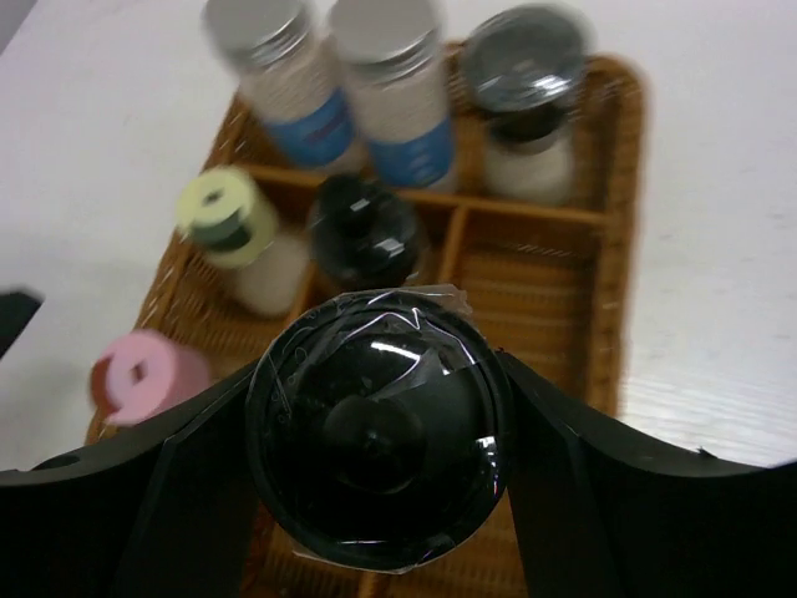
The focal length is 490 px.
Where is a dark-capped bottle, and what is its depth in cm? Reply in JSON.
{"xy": [523, 87], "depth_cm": 23.8}
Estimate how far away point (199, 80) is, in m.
0.47
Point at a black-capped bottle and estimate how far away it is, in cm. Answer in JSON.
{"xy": [380, 486], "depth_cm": 9.6}
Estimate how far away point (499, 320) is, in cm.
33.1
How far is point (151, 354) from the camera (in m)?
0.24
